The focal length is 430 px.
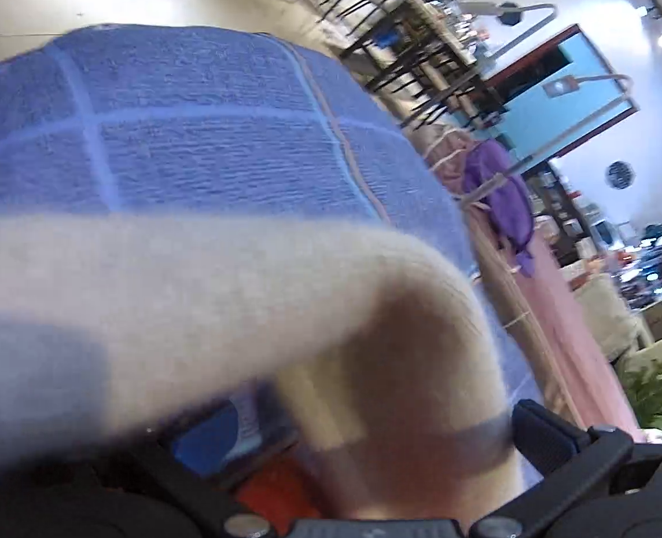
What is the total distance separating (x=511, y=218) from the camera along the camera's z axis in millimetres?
820

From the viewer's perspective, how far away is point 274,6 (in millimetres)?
2553

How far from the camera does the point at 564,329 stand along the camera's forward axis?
0.89 meters

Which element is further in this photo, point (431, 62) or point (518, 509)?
point (431, 62)

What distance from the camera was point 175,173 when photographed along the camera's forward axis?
14.2 centimetres

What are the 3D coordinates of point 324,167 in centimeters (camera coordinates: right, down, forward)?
(-0.4, -5.0, 21.1)

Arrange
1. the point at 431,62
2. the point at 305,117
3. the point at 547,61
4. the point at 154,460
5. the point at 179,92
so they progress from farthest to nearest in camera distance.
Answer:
the point at 547,61 → the point at 431,62 → the point at 305,117 → the point at 179,92 → the point at 154,460

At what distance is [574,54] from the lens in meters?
3.82

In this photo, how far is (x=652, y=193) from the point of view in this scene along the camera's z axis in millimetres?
3786

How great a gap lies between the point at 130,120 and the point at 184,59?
5.2 cm

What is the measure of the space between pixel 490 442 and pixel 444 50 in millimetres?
3174

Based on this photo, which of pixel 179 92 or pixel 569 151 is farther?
pixel 569 151

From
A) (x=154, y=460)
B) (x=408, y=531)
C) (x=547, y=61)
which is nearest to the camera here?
(x=408, y=531)

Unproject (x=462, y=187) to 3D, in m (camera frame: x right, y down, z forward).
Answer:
(0.262, -0.167, 0.840)

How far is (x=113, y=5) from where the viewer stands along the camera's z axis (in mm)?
1375

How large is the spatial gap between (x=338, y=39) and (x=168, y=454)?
11.715 feet

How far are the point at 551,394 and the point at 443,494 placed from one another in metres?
0.82

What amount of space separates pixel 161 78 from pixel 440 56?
3309 millimetres

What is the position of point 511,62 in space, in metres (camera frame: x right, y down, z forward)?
(1.942, -2.353, 4.135)

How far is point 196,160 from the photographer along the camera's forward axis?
0.498 feet

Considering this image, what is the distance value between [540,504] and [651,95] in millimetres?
5229

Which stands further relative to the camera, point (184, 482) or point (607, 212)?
point (607, 212)

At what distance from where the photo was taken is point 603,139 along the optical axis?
12.918 feet
